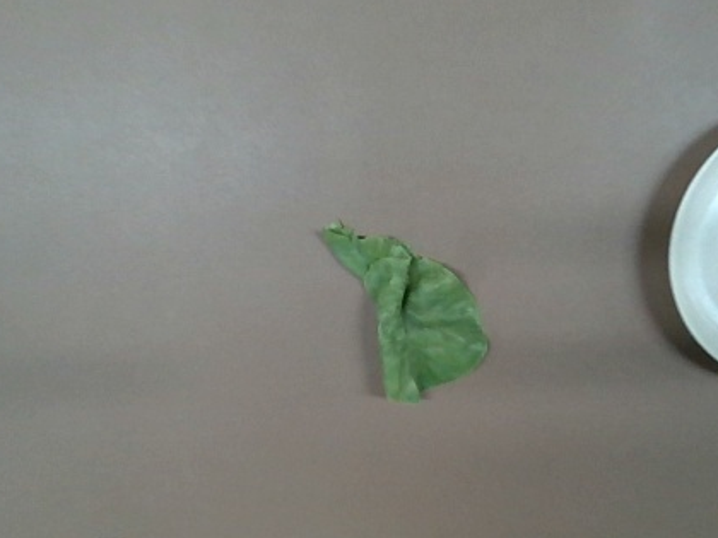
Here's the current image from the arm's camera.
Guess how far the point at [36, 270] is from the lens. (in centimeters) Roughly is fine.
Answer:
50 centimeters
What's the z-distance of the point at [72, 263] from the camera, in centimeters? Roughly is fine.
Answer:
50 centimeters
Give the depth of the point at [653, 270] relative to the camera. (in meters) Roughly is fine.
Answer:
0.48 meters
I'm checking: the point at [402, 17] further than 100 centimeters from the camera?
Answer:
No
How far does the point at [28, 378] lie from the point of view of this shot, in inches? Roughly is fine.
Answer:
20 inches
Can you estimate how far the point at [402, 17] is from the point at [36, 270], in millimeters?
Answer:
326 millimeters
